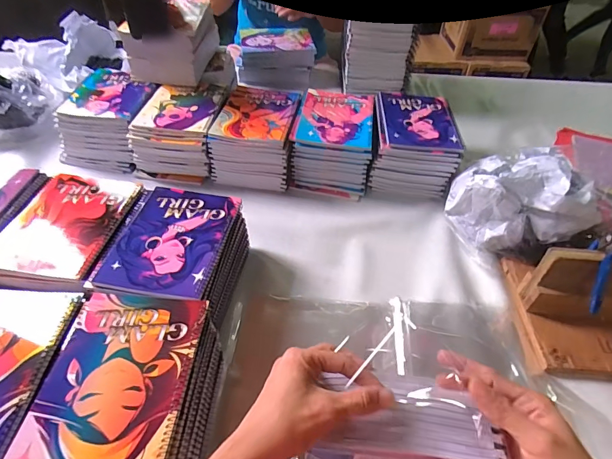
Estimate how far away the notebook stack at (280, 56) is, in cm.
108.0
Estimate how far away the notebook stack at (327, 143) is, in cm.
83.5
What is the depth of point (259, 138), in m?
0.77
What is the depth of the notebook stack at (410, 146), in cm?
82.8
